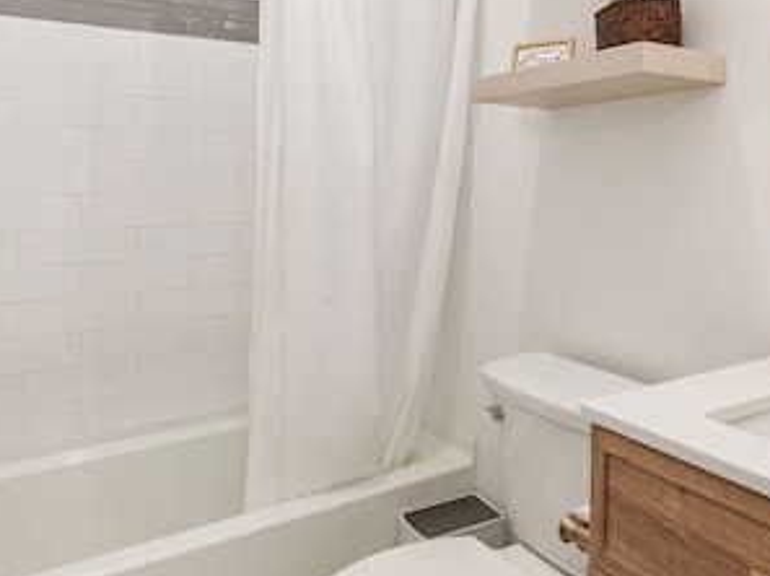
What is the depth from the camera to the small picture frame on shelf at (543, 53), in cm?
160.1
